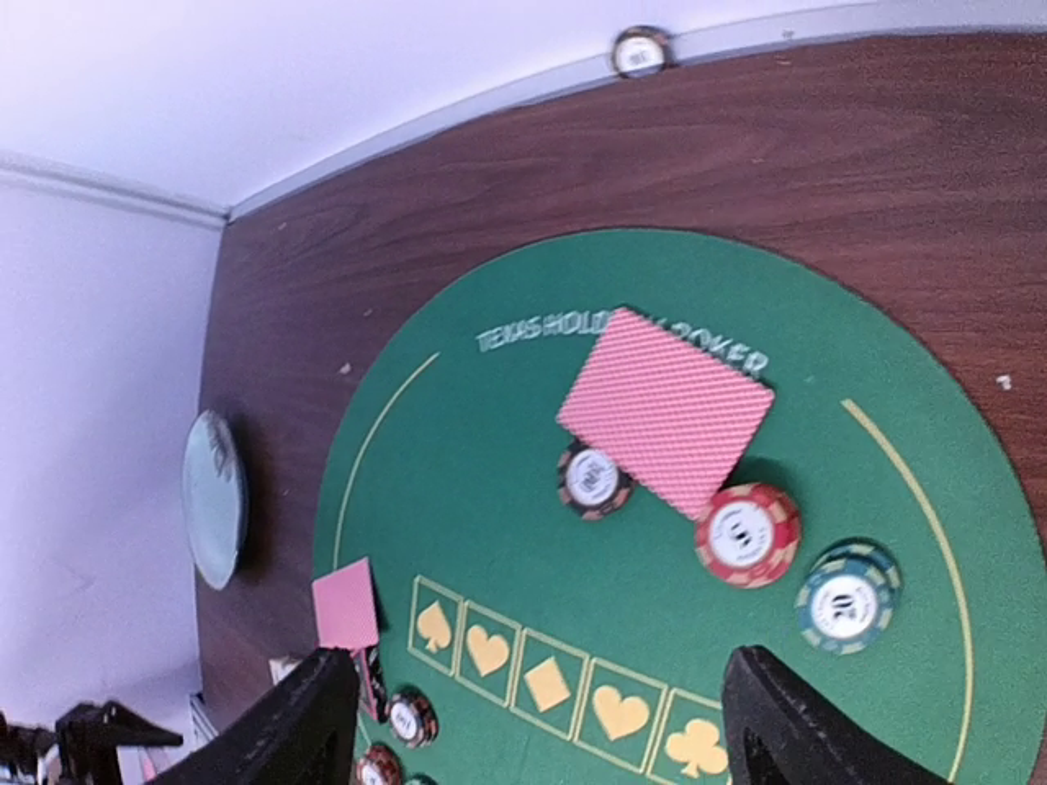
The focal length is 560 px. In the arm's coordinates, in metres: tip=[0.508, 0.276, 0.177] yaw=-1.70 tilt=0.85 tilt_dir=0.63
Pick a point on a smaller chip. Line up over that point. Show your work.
Smaller chip: at (594, 486)
Going straight down, the gripper lands at: (761, 566)
Error right in the picture ≈ -0.081 m
Error up in the picture ≈ 0.036 m
Picture right, in the arm's axes = (cos(yaw), sin(yaw)) = (cos(-1.70), sin(-1.70)) = (-0.129, -0.992)
Picture up, in the arm's axes = (-sin(yaw), cos(yaw)) = (0.992, -0.129)
Move = error right × picture right + error up × picture up = -0.081 × (-0.129, -0.992) + 0.036 × (0.992, -0.129) = (0.046, 0.076) m
Goal = tip + move = (0.508, 0.276) + (0.046, 0.076) = (0.554, 0.352) m
Distance to move = √(0.046² + 0.076²) = 0.089 m
Lined up already (within 0.02 m)? 0.089 ≥ 0.02, so no
